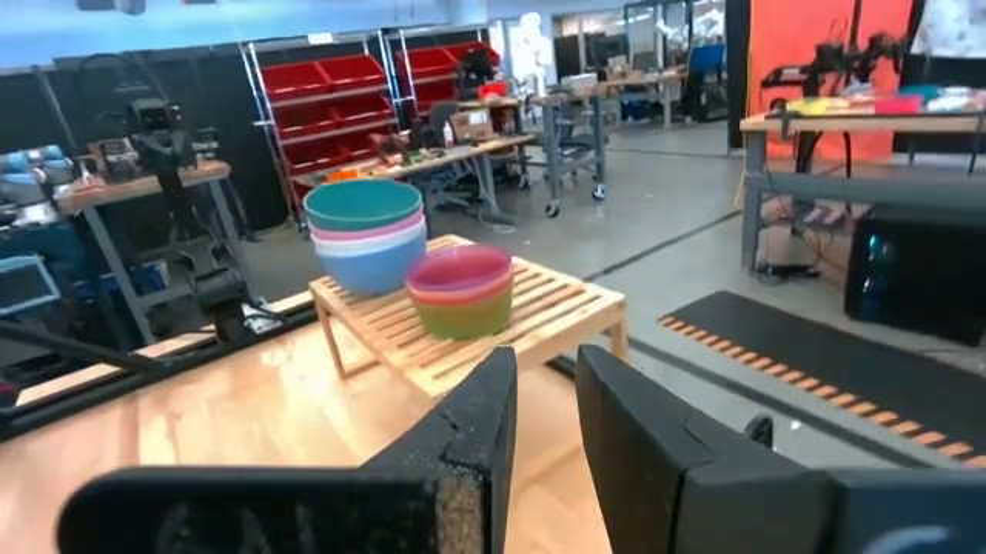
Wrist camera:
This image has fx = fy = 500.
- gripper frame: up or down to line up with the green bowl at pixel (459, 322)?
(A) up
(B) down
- (B) down
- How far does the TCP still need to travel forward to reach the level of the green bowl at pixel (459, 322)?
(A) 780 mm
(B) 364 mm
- (B) 364 mm
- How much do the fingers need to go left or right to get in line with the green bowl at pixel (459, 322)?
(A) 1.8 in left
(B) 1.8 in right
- (A) 1.8 in left
